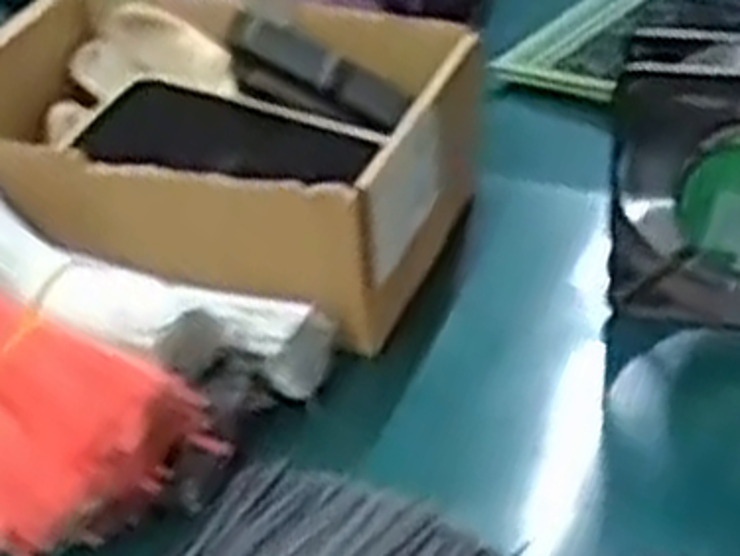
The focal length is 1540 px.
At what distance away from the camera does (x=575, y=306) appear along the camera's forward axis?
0.733m

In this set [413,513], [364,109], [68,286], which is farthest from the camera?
[364,109]

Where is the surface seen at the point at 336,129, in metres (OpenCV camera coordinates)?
(-0.015, -0.070, 0.735)

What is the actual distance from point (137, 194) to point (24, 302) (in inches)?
2.85

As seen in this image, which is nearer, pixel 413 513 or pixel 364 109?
pixel 413 513

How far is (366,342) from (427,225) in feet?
0.212

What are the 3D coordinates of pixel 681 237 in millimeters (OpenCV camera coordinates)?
(137, -18, 672)

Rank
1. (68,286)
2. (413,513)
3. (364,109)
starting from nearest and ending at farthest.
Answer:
1. (413,513)
2. (68,286)
3. (364,109)

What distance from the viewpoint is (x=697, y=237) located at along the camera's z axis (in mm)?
665

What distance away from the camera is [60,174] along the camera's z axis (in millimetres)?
660

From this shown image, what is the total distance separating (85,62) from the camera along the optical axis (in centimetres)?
80.4

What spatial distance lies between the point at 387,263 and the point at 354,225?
2.5 cm

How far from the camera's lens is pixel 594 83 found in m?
0.887

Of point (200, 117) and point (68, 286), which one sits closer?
point (68, 286)

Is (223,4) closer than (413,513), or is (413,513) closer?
(413,513)

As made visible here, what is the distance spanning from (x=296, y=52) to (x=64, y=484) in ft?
0.920

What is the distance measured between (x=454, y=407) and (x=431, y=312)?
0.051 metres

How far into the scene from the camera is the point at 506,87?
2.964ft

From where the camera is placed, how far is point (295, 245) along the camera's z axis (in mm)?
644

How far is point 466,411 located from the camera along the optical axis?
0.692 metres

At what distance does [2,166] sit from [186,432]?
6.80 inches

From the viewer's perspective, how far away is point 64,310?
2.009ft

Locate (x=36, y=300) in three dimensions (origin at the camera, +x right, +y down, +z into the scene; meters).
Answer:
(-0.131, 0.009, 0.617)
